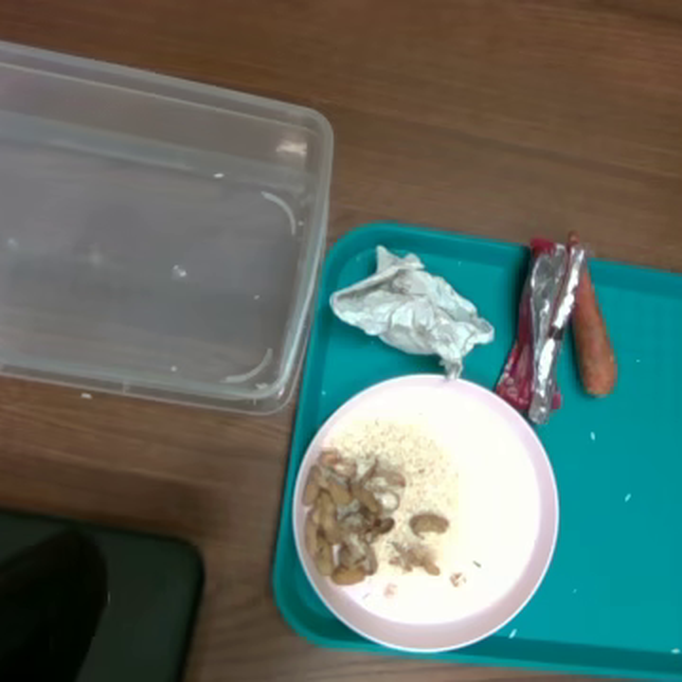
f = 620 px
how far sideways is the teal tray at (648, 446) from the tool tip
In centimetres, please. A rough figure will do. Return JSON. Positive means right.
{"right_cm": 19}
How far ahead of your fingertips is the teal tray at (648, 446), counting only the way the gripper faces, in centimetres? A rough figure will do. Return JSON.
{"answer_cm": 32}
